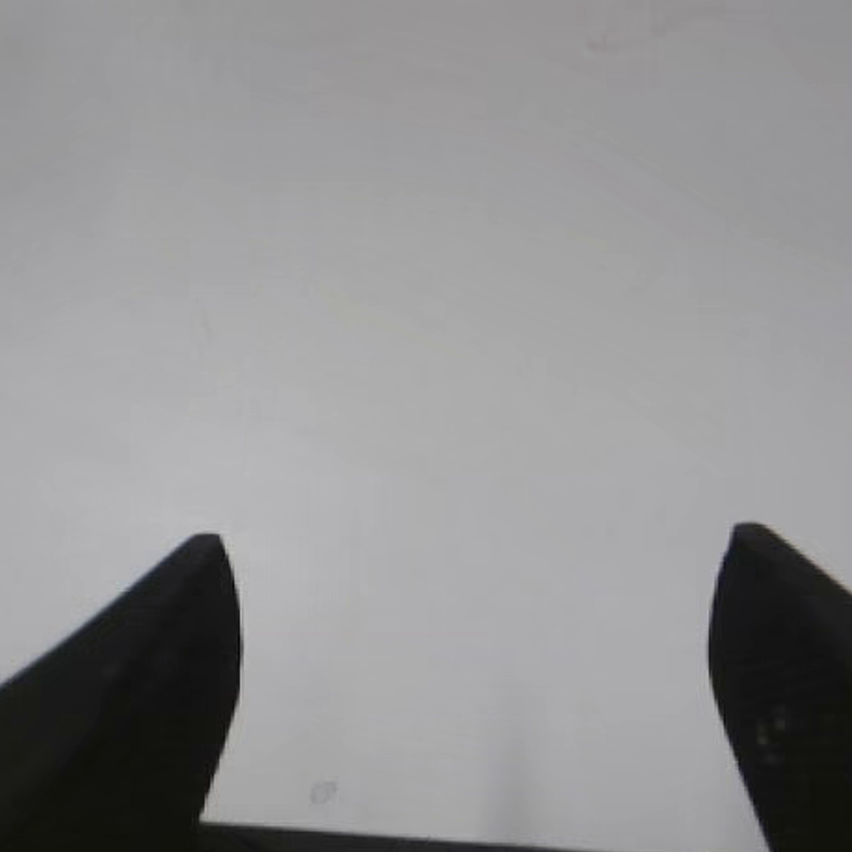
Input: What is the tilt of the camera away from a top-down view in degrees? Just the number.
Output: 19
